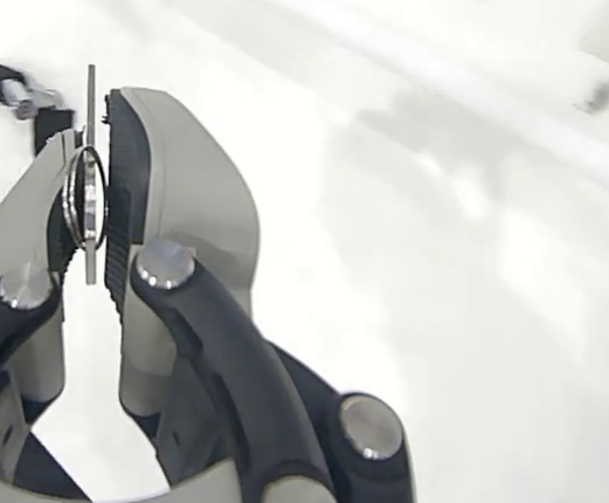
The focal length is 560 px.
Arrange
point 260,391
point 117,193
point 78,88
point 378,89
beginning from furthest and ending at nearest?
1. point 78,88
2. point 378,89
3. point 117,193
4. point 260,391

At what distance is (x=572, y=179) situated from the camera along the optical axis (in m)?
0.35

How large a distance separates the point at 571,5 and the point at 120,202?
0.29 m

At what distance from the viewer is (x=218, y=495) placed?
0.07 metres

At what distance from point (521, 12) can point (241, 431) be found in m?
0.31

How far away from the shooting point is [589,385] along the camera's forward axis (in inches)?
14.40

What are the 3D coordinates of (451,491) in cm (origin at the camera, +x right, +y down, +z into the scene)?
(8.0, 13.5, 38.9)

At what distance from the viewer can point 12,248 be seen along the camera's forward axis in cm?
8.7

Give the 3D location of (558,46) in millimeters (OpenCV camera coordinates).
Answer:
(128, -104, 314)

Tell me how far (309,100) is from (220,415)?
318 mm

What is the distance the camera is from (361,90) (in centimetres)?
36.4

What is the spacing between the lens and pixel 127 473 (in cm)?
43.8

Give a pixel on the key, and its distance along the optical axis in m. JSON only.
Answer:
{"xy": [90, 208], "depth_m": 0.106}

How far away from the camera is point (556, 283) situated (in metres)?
0.36

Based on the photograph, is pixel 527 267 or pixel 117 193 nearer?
pixel 117 193

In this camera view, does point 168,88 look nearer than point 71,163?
No

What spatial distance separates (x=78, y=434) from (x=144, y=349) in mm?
405

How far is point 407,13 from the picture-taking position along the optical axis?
12.66 inches
